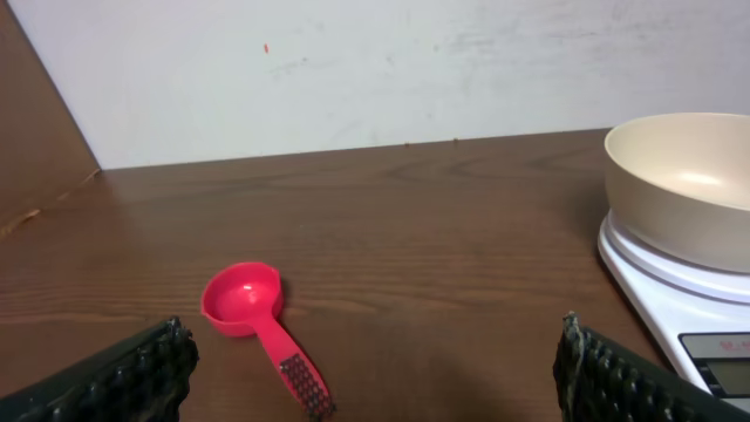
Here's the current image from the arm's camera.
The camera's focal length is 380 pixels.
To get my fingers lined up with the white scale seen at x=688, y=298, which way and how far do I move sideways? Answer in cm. Right 22.0 centimeters.
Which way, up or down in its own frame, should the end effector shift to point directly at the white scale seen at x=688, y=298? Down.
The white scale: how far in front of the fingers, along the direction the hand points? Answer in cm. 14.3 centimeters.
